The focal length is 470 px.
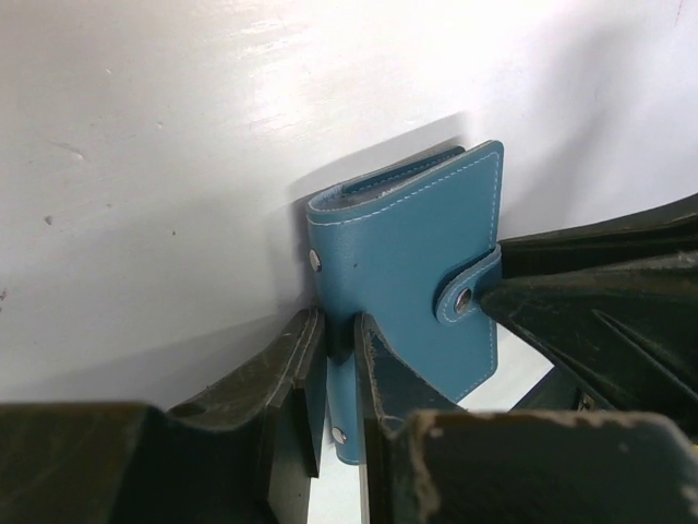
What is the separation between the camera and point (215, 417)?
0.068 meters

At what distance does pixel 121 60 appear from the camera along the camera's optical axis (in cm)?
9.3

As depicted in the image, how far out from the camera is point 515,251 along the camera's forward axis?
0.187 metres

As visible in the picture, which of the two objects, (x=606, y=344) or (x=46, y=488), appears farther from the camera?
(x=606, y=344)

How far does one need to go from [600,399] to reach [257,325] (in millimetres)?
123

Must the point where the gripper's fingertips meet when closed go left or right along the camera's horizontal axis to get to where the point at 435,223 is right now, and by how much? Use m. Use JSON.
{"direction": "right", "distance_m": 0.030}

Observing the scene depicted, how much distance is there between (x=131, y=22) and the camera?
0.093 m

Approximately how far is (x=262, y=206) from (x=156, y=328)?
0.133 ft

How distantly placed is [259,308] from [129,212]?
46 millimetres

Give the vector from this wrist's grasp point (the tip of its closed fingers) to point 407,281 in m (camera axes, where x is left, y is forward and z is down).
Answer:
(-0.021, 0.000, -0.012)

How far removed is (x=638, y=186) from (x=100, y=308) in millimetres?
335

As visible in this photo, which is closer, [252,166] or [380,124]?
[252,166]

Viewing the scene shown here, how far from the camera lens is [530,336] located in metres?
0.167

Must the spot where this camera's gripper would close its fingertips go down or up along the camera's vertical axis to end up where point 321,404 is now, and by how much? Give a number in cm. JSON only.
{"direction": "down", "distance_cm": 2.5}

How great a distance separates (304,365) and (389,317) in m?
0.054

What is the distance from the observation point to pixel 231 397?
7.9 cm

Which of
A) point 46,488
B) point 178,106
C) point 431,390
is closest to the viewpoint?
point 46,488

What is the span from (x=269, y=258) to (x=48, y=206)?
0.055 m

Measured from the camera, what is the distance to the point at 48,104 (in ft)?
0.288

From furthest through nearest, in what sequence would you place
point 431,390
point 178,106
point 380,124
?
point 380,124 → point 178,106 → point 431,390

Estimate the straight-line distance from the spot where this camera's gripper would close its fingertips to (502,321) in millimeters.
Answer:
62

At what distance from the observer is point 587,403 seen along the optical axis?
0.365 meters

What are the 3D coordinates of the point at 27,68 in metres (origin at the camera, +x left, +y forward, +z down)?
(0.057, 0.084, -0.034)

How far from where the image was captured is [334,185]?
0.140 meters

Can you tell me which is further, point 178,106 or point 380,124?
point 380,124

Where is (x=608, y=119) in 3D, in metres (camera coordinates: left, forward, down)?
(-0.139, 0.251, -0.076)

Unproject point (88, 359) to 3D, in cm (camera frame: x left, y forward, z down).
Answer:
(6.0, 10.8, 2.2)
